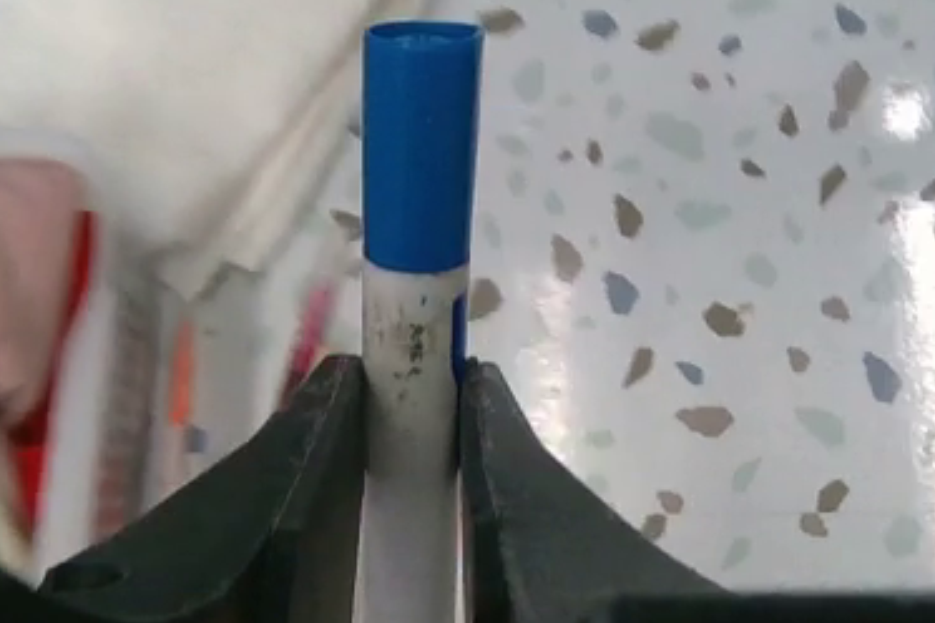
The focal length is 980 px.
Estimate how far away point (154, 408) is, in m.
0.427
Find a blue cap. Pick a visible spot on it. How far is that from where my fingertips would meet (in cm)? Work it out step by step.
Where the fingertips would meet: pixel (411, 381), depth ≈ 14.8 cm
Blue cap: pixel (418, 86), depth ≈ 12.0 cm
Forward = object depth - fingertip depth = 12.0 - 14.8 = -2.8 cm
Right of the fingertips ≈ 0.2 cm
Down from the fingertips ≈ -4.1 cm
Straight-line distance = √(forward² + right² + down²) = √((-2.8)² + 0.2² + (-4.1)²) = 5.0 cm
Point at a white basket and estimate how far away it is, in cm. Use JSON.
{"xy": [94, 463], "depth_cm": 31.7}
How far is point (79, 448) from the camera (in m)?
0.317
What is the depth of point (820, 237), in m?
0.385
